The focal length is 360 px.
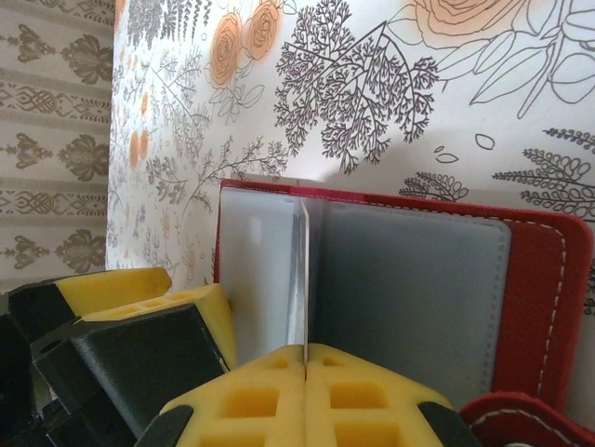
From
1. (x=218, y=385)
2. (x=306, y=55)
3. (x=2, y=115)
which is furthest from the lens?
(x=2, y=115)

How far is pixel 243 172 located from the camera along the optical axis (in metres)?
0.184

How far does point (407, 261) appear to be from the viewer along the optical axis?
8.8 cm

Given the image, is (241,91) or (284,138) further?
(241,91)

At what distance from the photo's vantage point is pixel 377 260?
0.313 feet

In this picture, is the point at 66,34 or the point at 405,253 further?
the point at 66,34

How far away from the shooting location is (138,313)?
0.124m

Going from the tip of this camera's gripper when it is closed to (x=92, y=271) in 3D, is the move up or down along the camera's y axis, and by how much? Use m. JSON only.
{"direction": "down", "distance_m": 0.040}

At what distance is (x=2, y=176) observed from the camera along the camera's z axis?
0.483 metres

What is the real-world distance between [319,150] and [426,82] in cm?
4.7

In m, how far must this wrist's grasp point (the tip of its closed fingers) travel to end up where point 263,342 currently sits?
0.048

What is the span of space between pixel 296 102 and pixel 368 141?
4.6cm

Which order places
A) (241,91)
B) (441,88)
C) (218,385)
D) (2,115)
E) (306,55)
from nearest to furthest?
1. (218,385)
2. (441,88)
3. (306,55)
4. (241,91)
5. (2,115)

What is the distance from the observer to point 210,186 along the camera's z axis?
0.216 metres

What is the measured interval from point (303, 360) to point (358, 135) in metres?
0.074

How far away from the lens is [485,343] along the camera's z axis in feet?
0.240

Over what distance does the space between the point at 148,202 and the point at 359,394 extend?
30.1cm

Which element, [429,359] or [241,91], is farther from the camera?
[241,91]

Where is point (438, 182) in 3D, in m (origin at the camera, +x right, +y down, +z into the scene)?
(0.037, -0.011, 0.097)

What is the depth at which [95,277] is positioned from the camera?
0.698ft

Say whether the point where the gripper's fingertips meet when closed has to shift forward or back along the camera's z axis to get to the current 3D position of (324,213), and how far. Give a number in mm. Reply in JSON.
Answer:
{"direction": "forward", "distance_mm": 20}

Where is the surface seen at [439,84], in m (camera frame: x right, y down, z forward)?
(0.037, -0.037, 0.096)

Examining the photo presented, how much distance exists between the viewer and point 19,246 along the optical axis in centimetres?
50.6

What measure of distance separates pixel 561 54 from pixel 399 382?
0.074 metres

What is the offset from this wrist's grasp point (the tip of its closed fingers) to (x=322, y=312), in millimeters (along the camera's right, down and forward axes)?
(6, -8, 20)

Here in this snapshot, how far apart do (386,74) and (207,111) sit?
0.458 feet

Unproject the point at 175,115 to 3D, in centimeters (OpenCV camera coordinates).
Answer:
(-9.3, -8.1, 27.0)
